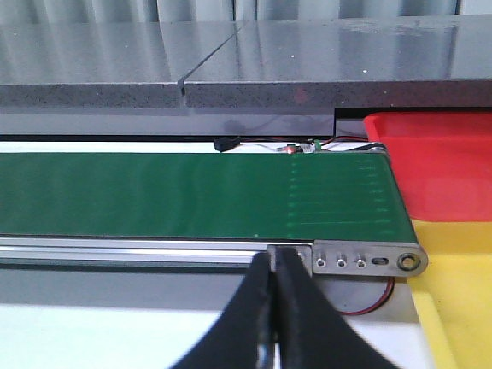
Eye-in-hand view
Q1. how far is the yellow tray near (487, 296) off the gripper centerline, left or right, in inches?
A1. 6.7 in to the right

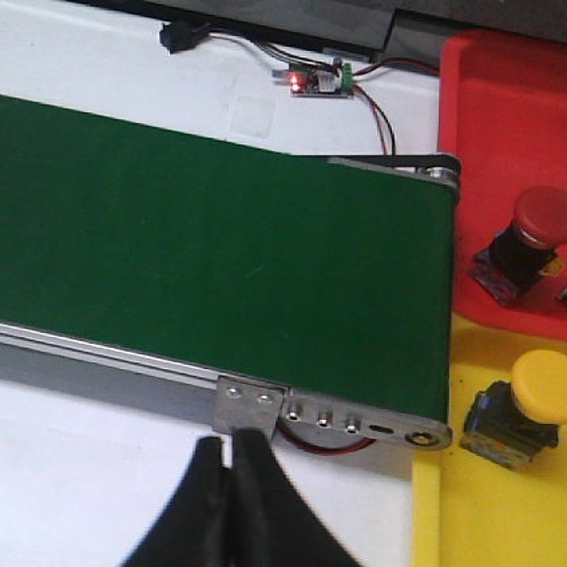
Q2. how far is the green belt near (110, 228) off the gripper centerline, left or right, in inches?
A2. 2.6 in to the left

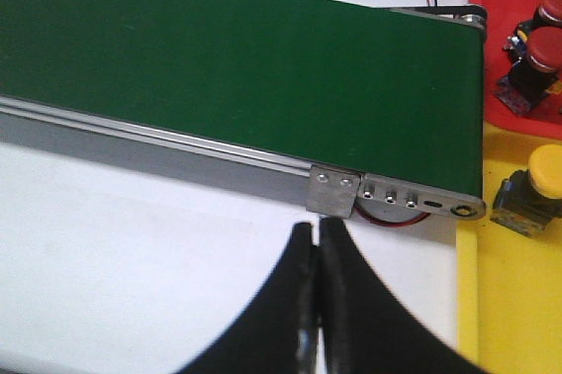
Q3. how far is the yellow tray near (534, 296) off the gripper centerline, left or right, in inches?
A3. 5.9 in to the right

